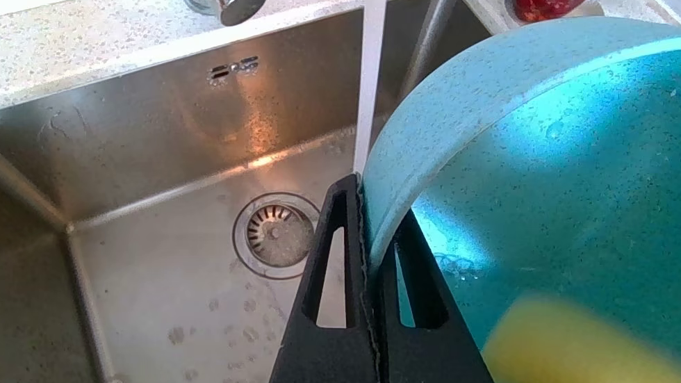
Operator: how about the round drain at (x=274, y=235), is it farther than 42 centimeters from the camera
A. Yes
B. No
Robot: A.
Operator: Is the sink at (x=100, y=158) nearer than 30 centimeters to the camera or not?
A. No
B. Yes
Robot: A.
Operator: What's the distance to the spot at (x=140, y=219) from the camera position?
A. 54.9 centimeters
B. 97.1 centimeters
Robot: A.
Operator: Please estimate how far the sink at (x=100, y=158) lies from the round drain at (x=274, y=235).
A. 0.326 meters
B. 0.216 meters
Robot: B.
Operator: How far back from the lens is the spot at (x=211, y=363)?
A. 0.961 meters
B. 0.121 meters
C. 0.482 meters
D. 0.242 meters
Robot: C.
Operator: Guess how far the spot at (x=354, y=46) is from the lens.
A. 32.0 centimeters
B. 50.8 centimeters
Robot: B.
